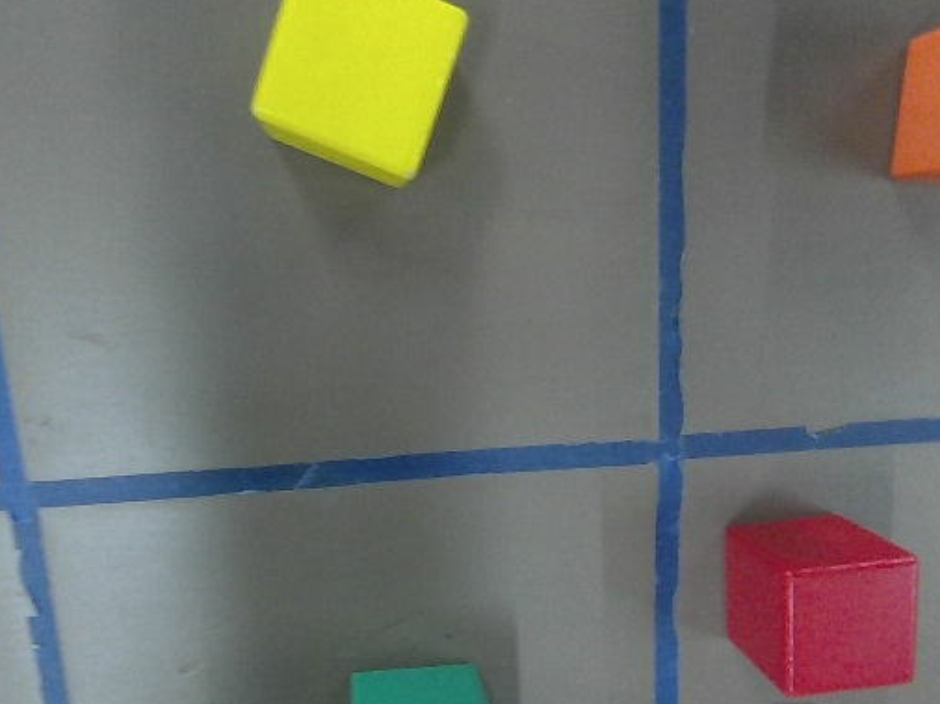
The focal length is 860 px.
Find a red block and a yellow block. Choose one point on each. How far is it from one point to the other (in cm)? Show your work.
Red block: pixel (822, 593), depth ≈ 29.6 cm
Yellow block: pixel (363, 51), depth ≈ 24.3 cm
Offset across the image ≈ 22.5 cm
Depth offset = 29.6 − 24.3 = 5.3 cm
Distance = √(offset across the image² + depth offset²) = √(22.5² + 5.3²) = 23.1 cm
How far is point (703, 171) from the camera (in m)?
0.31
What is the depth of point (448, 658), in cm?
33.8
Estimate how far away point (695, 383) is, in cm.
32.6
